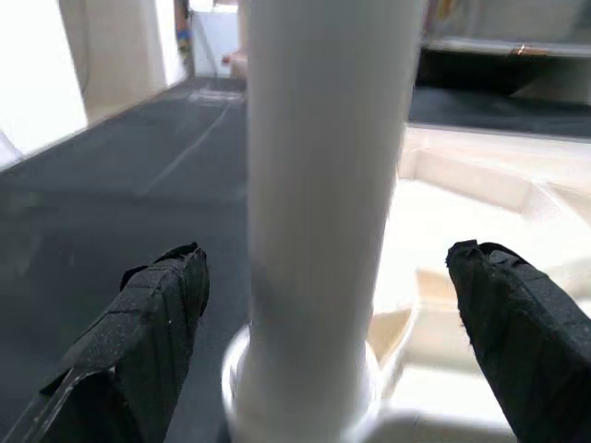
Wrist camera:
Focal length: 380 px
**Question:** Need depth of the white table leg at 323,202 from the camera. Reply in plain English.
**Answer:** 86 mm, roughly.

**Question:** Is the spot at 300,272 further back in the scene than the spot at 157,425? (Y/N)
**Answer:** Y

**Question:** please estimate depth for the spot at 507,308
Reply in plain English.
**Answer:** Its depth is about 76 mm.

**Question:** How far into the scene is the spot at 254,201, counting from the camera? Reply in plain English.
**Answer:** 95 mm.

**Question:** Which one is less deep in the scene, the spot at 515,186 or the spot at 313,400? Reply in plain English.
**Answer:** The spot at 313,400 is nearer the lens.

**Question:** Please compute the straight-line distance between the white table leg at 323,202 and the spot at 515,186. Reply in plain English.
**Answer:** 278 mm or so.

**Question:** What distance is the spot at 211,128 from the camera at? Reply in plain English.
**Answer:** Depth: 465 mm.

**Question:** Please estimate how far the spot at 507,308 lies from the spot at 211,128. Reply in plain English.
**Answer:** Best guess: 439 mm.

